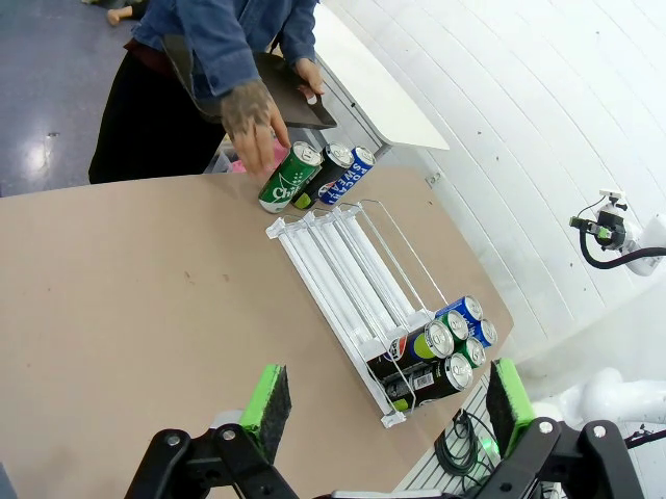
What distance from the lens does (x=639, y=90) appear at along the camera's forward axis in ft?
4.278

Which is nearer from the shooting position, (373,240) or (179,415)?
(179,415)

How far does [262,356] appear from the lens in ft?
1.628

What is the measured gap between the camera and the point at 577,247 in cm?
166.3

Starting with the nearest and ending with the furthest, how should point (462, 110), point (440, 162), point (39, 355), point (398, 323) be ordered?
point (39, 355)
point (398, 323)
point (462, 110)
point (440, 162)

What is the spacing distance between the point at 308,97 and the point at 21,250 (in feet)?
2.450

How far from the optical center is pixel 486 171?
75.55 inches

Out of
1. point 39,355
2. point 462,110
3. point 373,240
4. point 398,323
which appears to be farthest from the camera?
point 462,110

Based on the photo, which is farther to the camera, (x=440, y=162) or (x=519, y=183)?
(x=440, y=162)

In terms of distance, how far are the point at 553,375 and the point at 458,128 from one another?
151.3cm

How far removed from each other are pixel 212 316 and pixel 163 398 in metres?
0.133

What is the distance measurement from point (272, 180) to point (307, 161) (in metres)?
0.076

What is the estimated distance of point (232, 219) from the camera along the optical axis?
587mm

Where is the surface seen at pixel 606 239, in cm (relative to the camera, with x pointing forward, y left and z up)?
(74.7, -66.4, 3.5)

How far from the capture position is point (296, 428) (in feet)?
1.526

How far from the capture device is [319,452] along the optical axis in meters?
0.465

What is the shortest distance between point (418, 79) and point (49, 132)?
2.019 m

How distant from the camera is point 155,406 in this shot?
371mm

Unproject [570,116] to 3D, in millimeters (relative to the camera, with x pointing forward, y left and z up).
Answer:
(1571, -1218, 699)

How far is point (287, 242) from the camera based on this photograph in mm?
625

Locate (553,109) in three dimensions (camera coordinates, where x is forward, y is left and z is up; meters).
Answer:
(1.621, -1.142, 0.746)

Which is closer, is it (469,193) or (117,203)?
(117,203)

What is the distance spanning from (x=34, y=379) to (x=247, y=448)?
0.366 metres
